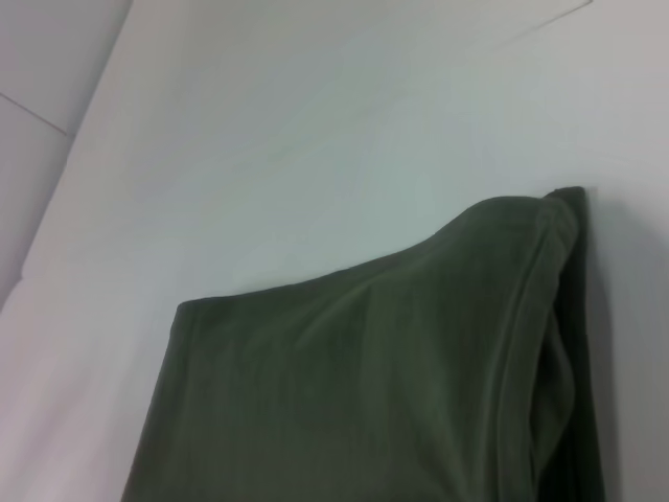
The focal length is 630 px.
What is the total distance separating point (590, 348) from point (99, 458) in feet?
1.15

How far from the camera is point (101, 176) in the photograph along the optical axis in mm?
737

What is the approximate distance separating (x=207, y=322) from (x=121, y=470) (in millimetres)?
111

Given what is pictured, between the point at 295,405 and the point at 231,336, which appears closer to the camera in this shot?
the point at 295,405

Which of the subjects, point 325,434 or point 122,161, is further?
point 122,161

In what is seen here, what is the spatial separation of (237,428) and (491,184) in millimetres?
181

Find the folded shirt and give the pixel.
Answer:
(365, 396)

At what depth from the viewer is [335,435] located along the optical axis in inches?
11.18

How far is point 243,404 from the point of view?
1.117ft

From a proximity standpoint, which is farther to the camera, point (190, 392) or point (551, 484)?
point (190, 392)

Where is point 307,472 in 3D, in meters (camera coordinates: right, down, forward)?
(-0.015, 0.099, 0.288)

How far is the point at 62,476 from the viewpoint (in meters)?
0.47

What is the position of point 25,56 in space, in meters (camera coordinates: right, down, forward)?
(-0.431, -0.269, 0.874)

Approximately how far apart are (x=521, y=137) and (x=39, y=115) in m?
0.77

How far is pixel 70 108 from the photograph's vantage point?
0.91 m

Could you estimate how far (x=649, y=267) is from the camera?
0.741ft

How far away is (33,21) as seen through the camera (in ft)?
2.92

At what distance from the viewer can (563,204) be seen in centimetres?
25.2
